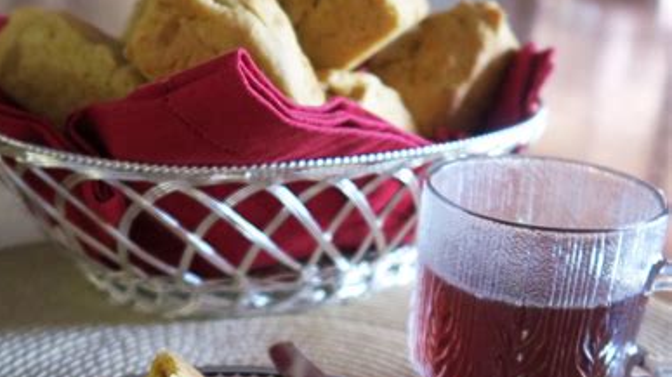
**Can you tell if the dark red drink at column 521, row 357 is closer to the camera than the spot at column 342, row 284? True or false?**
true

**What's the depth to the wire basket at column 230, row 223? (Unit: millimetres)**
625 millimetres

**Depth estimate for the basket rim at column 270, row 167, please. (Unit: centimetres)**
60.1 centimetres

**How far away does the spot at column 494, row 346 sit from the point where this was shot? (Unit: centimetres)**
57.4 centimetres

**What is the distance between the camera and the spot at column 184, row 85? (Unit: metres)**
0.583 metres

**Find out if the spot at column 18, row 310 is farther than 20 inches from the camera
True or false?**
true

